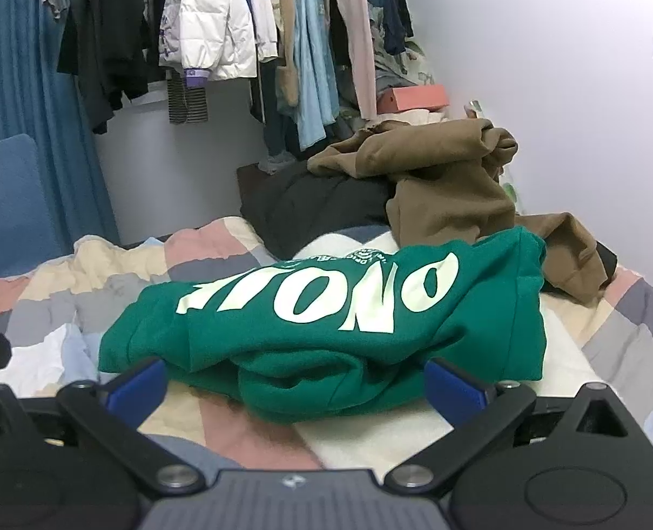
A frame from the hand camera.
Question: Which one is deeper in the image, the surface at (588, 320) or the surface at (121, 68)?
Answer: the surface at (121, 68)

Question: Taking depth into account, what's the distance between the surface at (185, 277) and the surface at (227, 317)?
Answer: 0.390m

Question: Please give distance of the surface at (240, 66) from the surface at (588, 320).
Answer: 1.451m

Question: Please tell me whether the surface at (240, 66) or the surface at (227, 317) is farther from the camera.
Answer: the surface at (240, 66)

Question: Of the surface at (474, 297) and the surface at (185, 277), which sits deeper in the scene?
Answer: the surface at (185, 277)

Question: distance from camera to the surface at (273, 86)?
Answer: 1.729m

